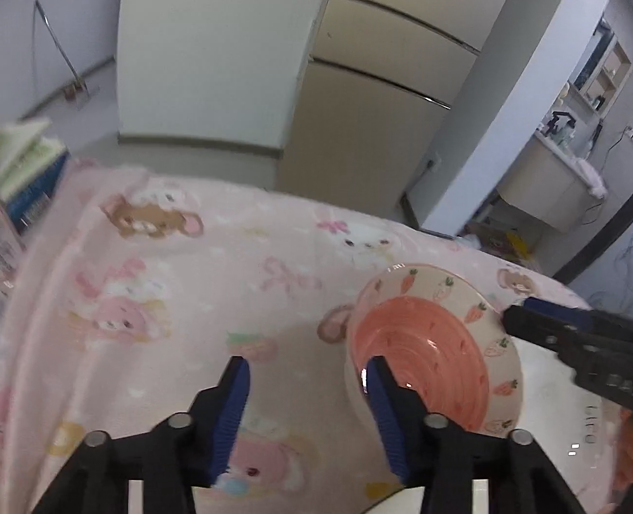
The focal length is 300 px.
Does the spot at <418, 120> lie farther from the camera than the spot at <427, 154>? (yes/no) No.
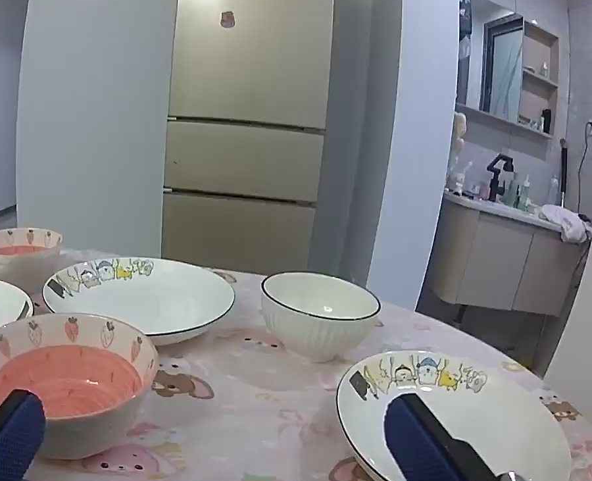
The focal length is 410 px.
Does the spot at <320, 449> lie farther from the camera than the spot at <380, 407>? (yes/no) No.
